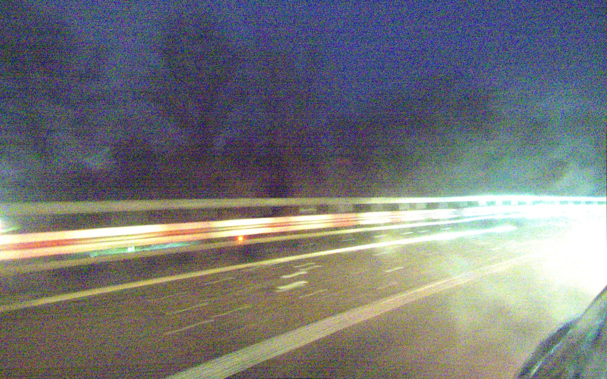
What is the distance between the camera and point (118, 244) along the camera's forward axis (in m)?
4.83

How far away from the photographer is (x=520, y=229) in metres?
11.6

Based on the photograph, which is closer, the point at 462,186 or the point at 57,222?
the point at 57,222

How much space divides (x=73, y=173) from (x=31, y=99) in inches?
191

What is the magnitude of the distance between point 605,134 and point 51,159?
43551mm

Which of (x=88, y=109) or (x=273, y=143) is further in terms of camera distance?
(x=273, y=143)

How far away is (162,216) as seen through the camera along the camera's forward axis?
17.5 feet

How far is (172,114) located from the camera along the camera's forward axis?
1558cm

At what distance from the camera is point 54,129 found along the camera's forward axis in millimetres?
17795

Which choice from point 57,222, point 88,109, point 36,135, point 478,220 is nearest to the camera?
point 57,222

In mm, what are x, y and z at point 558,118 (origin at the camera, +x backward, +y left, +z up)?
(-49877, -41106, 10346)

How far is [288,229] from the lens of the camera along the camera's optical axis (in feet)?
22.8

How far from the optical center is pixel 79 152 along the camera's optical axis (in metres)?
20.3

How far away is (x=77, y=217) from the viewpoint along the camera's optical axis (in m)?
4.64

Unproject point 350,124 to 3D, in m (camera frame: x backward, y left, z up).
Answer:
(-30.17, -4.88, 5.69)

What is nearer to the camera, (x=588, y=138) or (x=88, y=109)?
(x=88, y=109)

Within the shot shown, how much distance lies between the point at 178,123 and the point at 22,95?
810cm

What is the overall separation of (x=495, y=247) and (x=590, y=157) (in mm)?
26956

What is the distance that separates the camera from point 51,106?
17800 mm

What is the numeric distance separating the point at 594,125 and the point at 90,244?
1440 inches

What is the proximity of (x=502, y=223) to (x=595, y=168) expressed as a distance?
75.8 feet

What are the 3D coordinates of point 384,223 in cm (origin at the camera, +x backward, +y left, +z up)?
(-1091, -295, -127)

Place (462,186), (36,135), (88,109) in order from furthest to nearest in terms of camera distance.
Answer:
(462,186), (88,109), (36,135)
